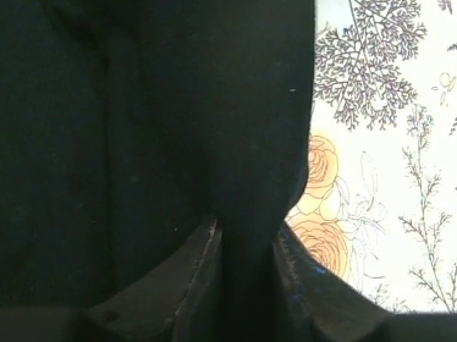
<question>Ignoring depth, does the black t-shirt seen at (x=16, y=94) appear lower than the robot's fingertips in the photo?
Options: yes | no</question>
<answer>no</answer>
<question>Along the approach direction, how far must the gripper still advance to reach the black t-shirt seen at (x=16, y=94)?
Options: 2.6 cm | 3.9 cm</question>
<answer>3.9 cm</answer>
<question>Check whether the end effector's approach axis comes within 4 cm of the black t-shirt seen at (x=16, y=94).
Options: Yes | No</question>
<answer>No</answer>
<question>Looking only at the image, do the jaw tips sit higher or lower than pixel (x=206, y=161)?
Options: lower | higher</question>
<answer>lower</answer>
